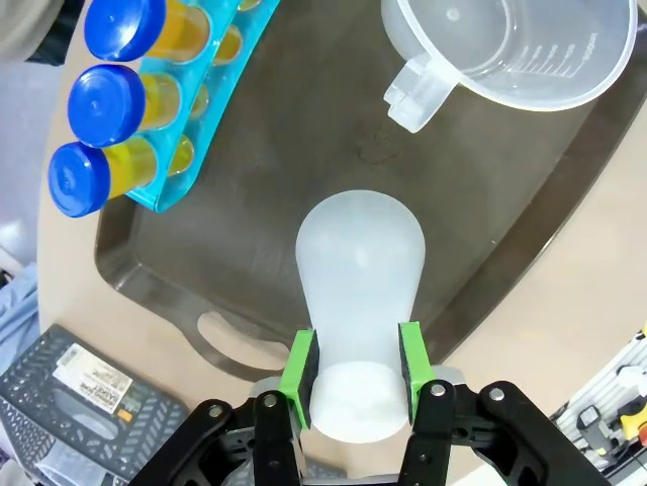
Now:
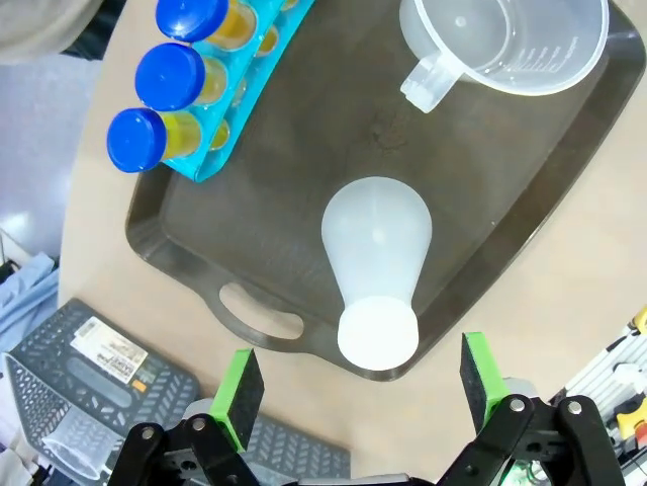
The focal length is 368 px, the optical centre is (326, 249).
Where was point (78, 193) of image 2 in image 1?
[47, 219]
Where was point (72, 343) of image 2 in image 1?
[54, 373]
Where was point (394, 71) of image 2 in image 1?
[377, 75]
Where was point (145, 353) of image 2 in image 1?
[129, 380]
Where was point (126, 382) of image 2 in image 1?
[111, 412]
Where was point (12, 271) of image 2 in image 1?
[6, 282]
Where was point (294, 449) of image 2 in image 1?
hidden
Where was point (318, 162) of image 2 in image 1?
[296, 181]
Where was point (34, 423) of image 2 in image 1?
[28, 447]
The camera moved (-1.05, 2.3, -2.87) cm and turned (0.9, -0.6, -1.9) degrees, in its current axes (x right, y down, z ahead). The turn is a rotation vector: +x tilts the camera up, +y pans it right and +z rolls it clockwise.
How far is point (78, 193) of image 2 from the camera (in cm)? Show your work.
Same point in image 1: (47, 219)
Lens distortion: too large to triangulate
Depth ≈ 31.3 cm
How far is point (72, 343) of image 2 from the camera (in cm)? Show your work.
Same point in image 1: (54, 373)
Lens distortion: too large to triangulate
Depth ≈ 32.9 cm
